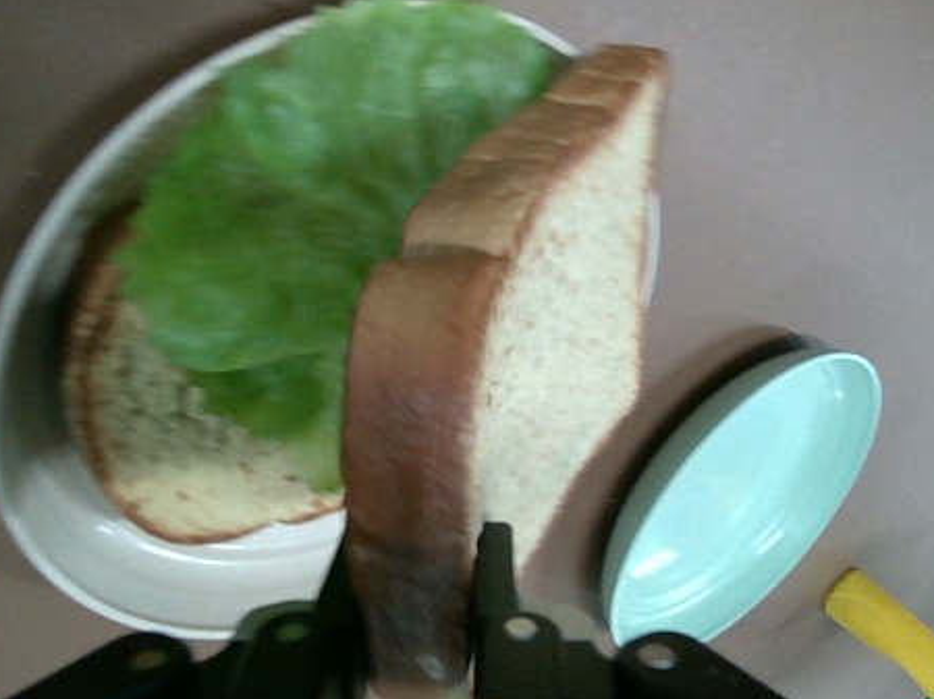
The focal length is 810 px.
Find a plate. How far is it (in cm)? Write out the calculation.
Location: (752, 473)
Endpoints: (620, 641), (851, 353)
Size in the image = sqrt((851 - 620)**2 + (641 - 353)**2) = 369 px
Actual size ~ 19.3 cm
Depth = focal length * actual size / size in the image = 810 * 19.3 / 369 = 42.4 cm
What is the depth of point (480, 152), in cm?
14.8
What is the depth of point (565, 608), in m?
0.40
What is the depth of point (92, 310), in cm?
18.2
